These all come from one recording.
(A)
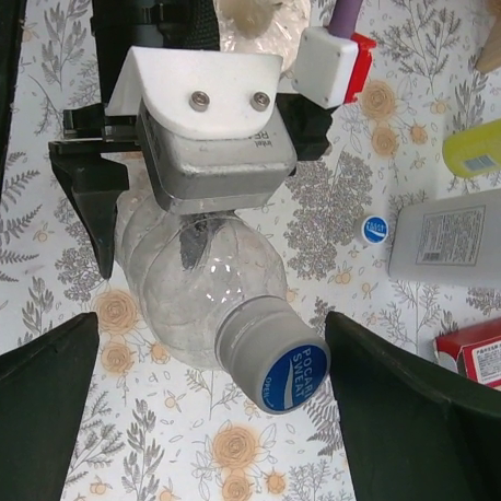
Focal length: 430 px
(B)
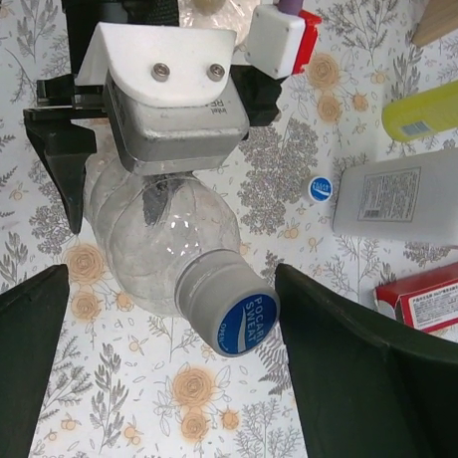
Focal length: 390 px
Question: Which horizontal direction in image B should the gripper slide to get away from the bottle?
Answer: Left.

